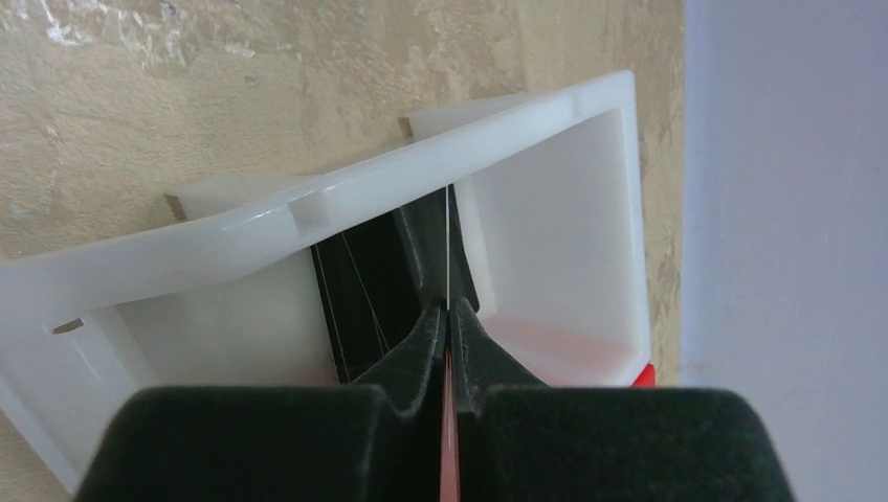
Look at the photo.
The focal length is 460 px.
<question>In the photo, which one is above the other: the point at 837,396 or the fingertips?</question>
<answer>The fingertips.</answer>
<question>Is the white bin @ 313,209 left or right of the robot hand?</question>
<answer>Left.</answer>
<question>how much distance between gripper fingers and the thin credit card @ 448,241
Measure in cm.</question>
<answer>6.0 cm.</answer>
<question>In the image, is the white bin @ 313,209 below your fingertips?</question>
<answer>No.</answer>
